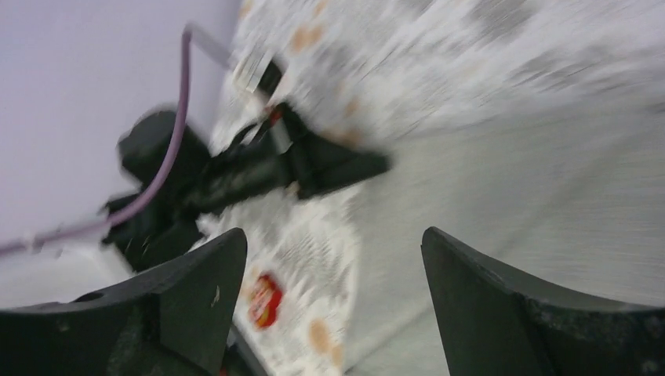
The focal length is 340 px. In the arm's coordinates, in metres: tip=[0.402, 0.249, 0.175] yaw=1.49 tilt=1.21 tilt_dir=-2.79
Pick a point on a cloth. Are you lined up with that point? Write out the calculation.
Cloth: pixel (407, 66)
Going straight down, the gripper lands at: (498, 236)
Gap right in the picture ≈ -0.078 m
Gap up in the picture ≈ 0.169 m
Picture right, in the arm's axes = (cos(yaw), sin(yaw)) = (cos(1.49), sin(1.49)) = (0.081, 0.997)
Picture up, in the arm's axes = (-sin(yaw), cos(yaw)) = (-0.997, 0.081)
Move = gap right · picture right + gap up · picture up = -0.078 · (0.081, 0.997) + 0.169 · (-0.997, 0.081) = (-0.175, -0.064) m
New position = tip + move = (0.402, 0.249) + (-0.175, -0.064) = (0.227, 0.185) m
Length of the move = √((-0.175)² + (-0.064)²) = 0.186 m
Lined up (within 0.02 m)? 0.186 ≥ 0.02, so no
